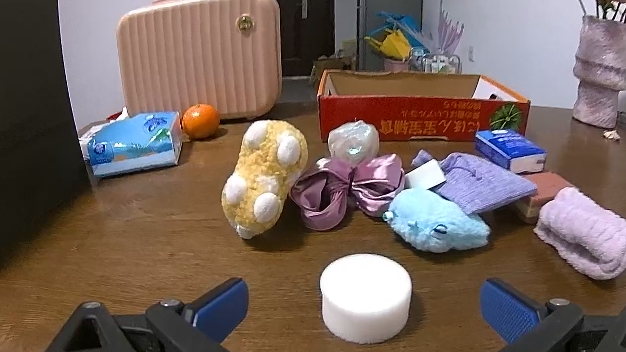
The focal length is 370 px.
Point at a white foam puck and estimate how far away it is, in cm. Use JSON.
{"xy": [366, 290], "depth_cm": 22.1}
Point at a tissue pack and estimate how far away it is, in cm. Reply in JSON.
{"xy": [143, 141], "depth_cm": 42.4}
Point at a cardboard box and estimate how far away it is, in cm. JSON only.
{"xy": [409, 106], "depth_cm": 50.8}
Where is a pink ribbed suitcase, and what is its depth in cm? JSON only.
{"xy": [203, 44], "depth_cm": 54.1}
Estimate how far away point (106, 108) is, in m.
2.479
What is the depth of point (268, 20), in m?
0.548
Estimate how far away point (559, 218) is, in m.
0.286
